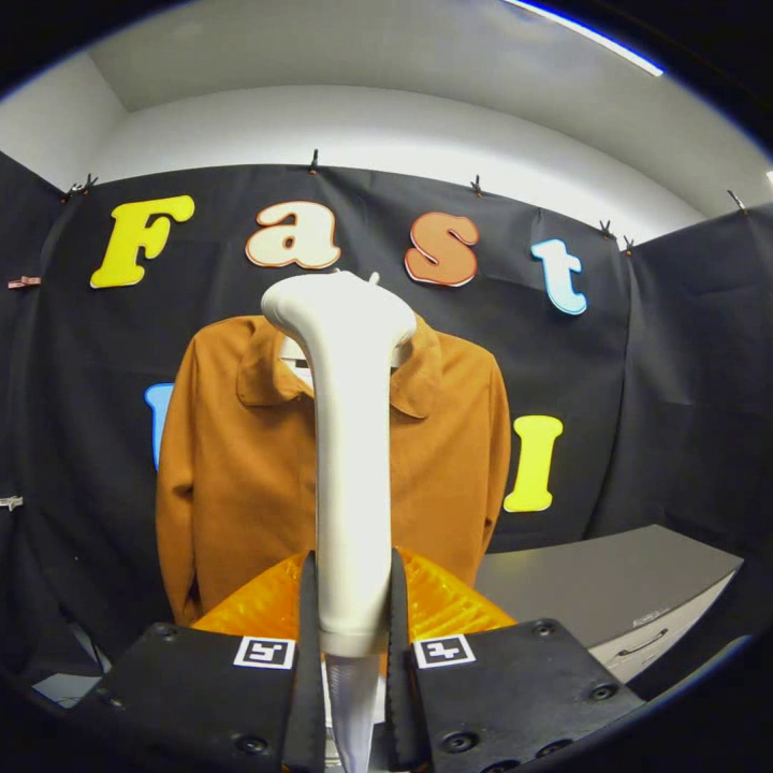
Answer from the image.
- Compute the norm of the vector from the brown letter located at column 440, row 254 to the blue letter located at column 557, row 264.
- 39.7cm.
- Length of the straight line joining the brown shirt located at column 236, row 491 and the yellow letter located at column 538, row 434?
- 83.3cm.
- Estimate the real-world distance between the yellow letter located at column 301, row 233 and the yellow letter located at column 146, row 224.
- 46.5cm.
